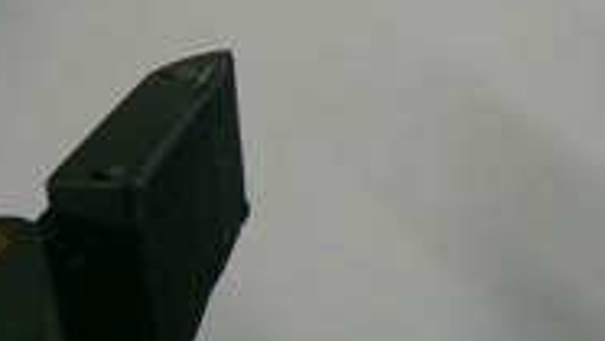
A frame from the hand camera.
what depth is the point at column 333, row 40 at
The camera is 21.3 cm from the point at column 333, row 40.
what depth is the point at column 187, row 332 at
The camera is 8.8 cm from the point at column 187, row 332.
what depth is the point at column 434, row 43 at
The camera is 19.8 cm from the point at column 434, row 43.
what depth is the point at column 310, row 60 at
The camera is 21.2 cm from the point at column 310, row 60.
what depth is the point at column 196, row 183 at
The camera is 9.0 cm from the point at column 196, row 183.
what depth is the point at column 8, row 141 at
The camera is 24.5 cm from the point at column 8, row 141.
